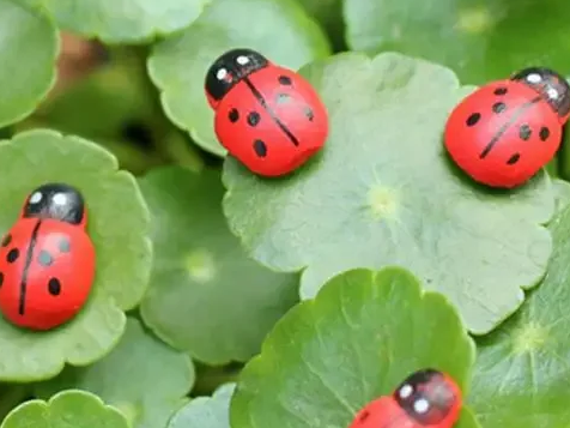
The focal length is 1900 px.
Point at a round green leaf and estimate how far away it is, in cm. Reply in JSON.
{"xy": [394, 196], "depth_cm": 16.4}
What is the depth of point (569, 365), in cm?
15.8
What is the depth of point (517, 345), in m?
0.160
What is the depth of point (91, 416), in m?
0.164
